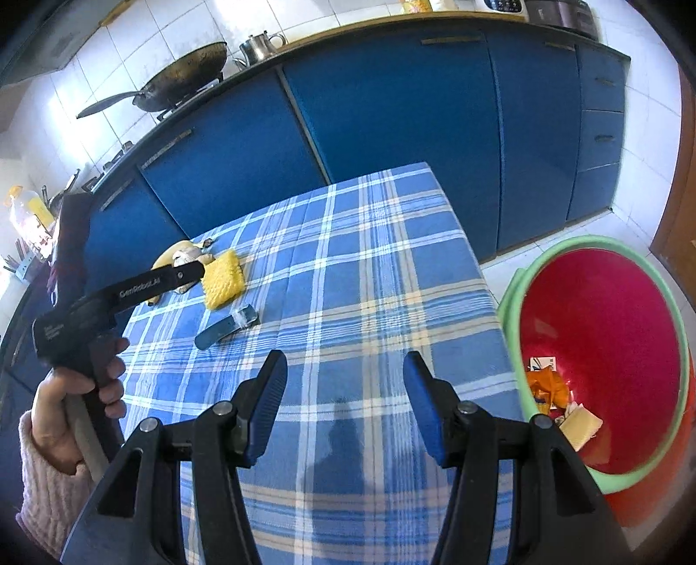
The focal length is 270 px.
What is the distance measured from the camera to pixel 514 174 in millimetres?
606

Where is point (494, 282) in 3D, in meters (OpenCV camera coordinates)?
(0.494, -0.017, 0.797)

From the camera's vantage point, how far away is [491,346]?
0.165m

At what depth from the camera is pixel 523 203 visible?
2.247 feet

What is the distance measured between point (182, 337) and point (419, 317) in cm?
27.9

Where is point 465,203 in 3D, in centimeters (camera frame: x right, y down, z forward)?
(33.0, -23.5, 66.1)

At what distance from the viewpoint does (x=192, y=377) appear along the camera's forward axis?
0.779 feet

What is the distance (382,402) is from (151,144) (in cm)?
64.2

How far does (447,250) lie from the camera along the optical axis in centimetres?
23.5

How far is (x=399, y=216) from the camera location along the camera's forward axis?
0.291 meters

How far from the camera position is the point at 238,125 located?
17.12 inches

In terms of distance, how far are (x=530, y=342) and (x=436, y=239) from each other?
259mm

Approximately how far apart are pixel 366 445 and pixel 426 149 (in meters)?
0.597

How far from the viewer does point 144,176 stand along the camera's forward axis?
445mm

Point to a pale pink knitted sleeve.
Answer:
[48, 491]

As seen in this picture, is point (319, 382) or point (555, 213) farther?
point (555, 213)

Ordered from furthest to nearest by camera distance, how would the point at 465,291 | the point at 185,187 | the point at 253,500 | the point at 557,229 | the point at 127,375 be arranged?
the point at 557,229, the point at 185,187, the point at 127,375, the point at 465,291, the point at 253,500

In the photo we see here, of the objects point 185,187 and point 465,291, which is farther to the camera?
point 185,187
